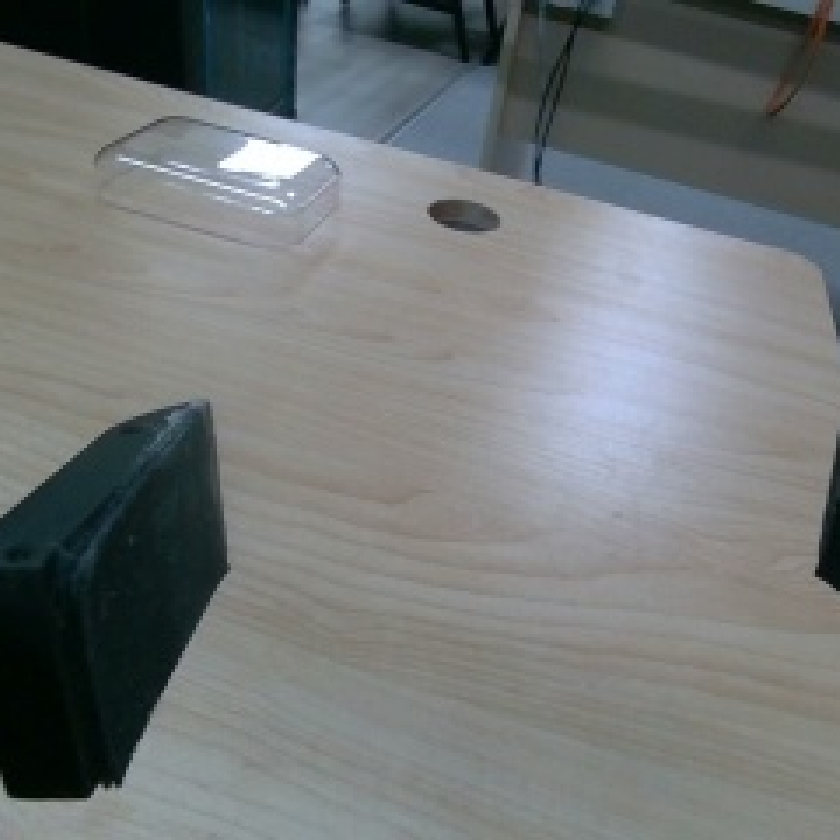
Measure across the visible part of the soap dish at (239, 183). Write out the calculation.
Actual size ≈ 13.3 cm
Edge pixels: (101, 150), (331, 210)
Apparent size = √((331 - 101)² + (210 - 150)²) = 238 px
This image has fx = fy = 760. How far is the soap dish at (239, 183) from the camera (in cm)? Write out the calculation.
Distance = focal length · actual size / apparent size = 760 · 13.3 / 238 = 42.5 cm
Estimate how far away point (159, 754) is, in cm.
21.0
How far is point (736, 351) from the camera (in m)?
0.427
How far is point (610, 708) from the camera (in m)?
0.244
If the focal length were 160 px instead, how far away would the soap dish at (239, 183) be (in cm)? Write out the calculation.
Distance = focal length · actual size / apparent size = 160 · 13.3 / 238 = 8.9 cm
